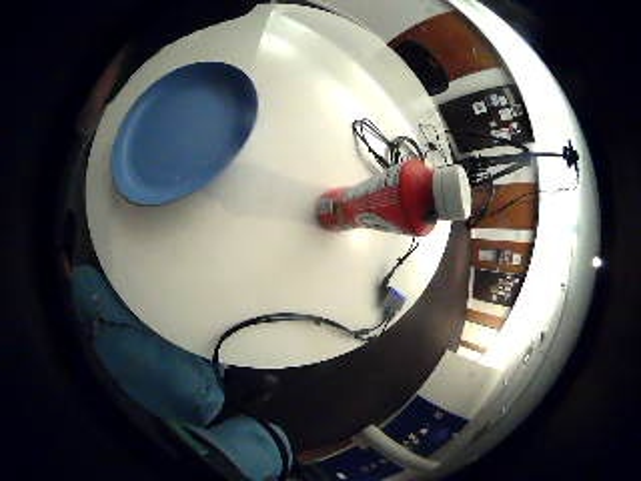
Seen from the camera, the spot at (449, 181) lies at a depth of 0.08 m.
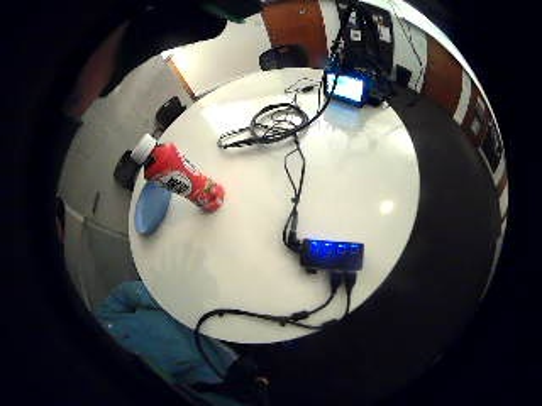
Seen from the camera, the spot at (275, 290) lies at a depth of 0.18 m.
